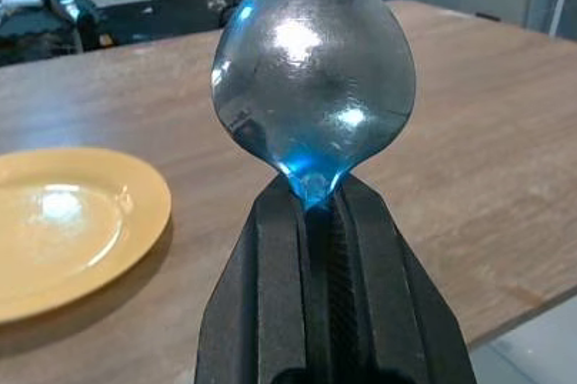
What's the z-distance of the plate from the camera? 409 mm
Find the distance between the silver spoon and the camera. 110 mm
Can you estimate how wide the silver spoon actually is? 45 mm
